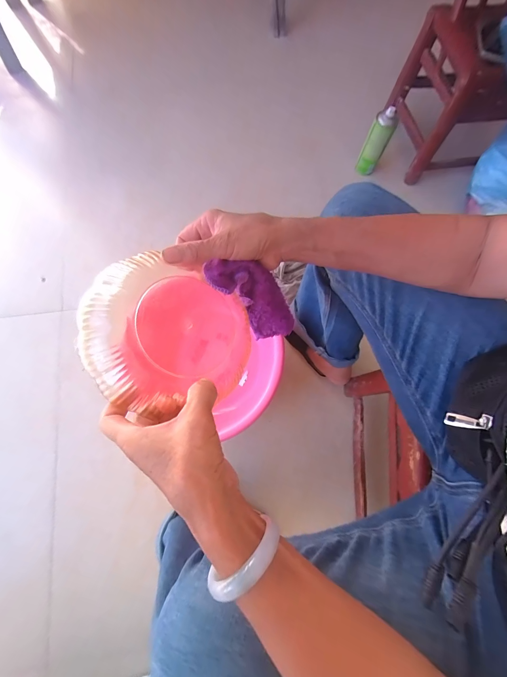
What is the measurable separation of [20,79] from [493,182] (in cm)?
163.0

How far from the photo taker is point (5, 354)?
0.688 meters

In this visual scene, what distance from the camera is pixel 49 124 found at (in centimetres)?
106.2

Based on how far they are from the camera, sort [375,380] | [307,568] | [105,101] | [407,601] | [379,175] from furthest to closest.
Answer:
[105,101] → [379,175] → [375,380] → [407,601] → [307,568]

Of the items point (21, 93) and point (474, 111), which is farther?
point (21, 93)

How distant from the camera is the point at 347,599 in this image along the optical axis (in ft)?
0.652

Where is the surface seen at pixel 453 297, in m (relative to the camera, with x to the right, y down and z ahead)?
(0.241, -0.049, 0.330)

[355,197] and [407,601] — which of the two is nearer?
[407,601]

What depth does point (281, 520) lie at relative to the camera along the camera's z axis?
25.88 inches

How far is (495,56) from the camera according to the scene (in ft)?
2.007

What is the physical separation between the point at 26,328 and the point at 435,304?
0.912m

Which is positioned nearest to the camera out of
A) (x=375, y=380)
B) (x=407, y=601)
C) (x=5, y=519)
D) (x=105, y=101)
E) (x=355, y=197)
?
(x=407, y=601)

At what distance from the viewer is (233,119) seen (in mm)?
1283

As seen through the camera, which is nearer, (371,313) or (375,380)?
(371,313)

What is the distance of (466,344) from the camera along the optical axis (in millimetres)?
329

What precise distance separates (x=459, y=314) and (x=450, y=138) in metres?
0.718

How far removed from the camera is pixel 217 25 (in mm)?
1048

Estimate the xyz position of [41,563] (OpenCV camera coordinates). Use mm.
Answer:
(-507, 537, 654)

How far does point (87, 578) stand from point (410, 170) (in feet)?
4.568

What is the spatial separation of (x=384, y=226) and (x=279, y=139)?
130.6cm

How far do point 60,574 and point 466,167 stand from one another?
5.027 feet

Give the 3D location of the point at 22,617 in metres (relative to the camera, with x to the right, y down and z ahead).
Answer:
(-0.510, 0.615, 0.605)

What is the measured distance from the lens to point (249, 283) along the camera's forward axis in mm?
308
